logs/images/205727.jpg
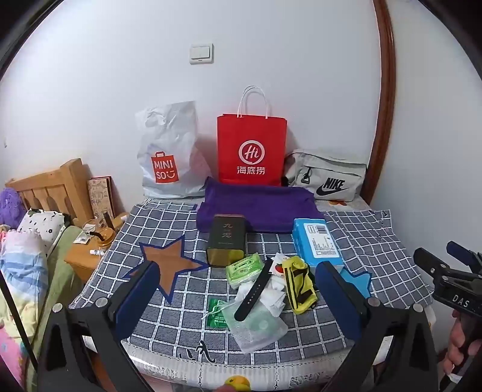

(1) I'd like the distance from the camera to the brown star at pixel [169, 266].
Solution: 38.8 cm.
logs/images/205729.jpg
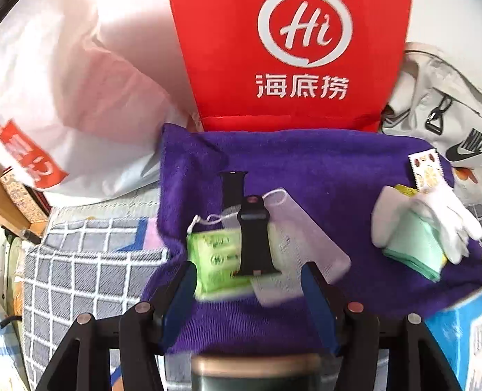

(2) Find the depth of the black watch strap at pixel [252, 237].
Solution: 16.6 cm.
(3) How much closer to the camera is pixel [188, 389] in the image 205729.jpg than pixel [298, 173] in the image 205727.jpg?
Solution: 53.0 cm.
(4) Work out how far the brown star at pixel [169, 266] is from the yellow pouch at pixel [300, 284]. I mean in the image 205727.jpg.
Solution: 28.2 cm.
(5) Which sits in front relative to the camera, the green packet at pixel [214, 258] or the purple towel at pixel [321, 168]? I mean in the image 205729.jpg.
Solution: The green packet.
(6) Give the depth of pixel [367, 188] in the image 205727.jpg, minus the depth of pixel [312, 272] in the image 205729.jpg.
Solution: 66.7 cm.
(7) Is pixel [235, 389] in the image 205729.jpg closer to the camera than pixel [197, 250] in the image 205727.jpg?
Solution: Yes.
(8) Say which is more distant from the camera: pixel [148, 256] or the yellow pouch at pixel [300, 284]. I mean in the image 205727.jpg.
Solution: Pixel [148, 256].
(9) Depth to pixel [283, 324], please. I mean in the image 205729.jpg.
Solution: 13.3 cm.
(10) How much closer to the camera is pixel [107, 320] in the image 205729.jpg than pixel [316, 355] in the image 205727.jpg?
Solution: 16.0 cm.
